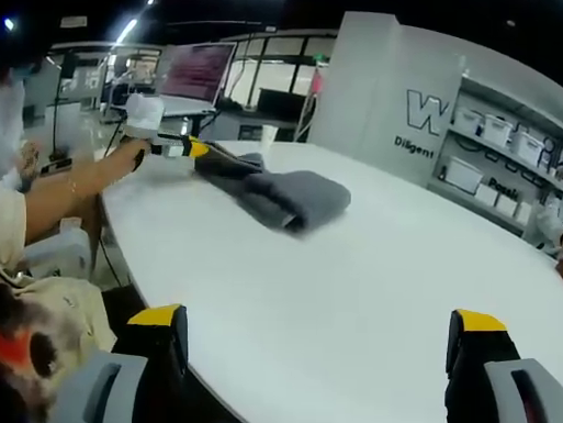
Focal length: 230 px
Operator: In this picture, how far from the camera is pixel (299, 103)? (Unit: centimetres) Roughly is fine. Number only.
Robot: 307
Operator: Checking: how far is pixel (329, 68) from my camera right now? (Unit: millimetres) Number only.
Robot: 2584
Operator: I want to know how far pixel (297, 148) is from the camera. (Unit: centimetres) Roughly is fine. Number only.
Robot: 111
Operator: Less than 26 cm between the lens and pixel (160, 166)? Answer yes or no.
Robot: No
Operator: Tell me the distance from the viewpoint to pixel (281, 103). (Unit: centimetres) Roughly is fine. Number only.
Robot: 327
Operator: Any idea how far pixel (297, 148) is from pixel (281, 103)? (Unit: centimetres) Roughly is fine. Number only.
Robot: 253
